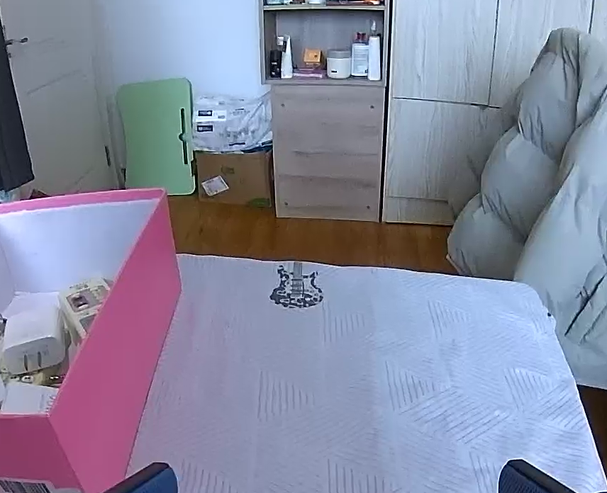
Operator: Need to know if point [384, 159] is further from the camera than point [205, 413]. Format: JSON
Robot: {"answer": true}
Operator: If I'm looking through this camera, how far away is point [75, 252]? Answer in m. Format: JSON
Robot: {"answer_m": 0.50}
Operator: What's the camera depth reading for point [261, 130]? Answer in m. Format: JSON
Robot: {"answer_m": 2.28}
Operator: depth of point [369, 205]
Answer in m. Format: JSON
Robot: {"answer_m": 2.23}
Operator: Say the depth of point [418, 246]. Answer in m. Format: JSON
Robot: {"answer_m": 2.08}
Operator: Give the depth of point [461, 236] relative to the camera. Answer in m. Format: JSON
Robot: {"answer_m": 1.13}
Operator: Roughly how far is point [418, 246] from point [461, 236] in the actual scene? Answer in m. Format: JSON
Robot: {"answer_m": 0.95}
